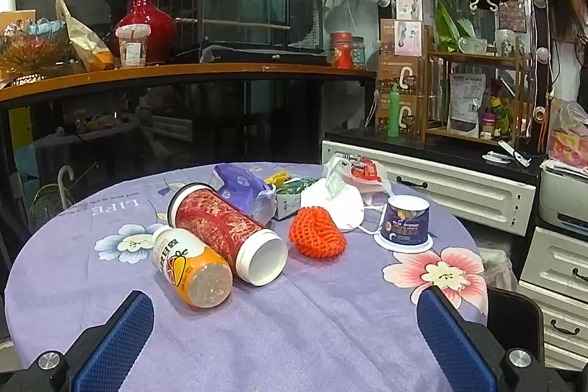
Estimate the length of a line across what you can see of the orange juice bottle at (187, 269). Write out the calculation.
Physical size ≈ 5.5 cm
Edge pixels: (172, 285), (210, 247)
Apparent size = √((210 - 172)² + (285 - 247)²) = 54 px
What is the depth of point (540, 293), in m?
0.71
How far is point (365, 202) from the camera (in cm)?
60.7
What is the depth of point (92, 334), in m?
0.08
